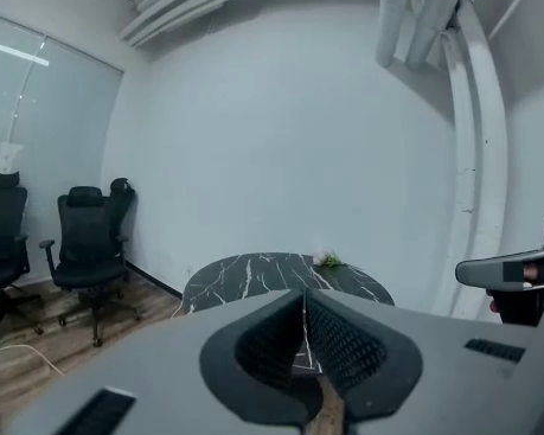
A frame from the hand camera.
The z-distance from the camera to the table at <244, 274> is 81 centimeters.
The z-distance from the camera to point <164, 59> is 178 centimeters.
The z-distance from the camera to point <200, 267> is 156 centimeters.
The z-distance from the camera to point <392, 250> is 95 centimeters.
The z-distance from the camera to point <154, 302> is 166 centimeters.
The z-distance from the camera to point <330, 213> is 108 centimeters.
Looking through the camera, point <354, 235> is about 103 centimeters away.
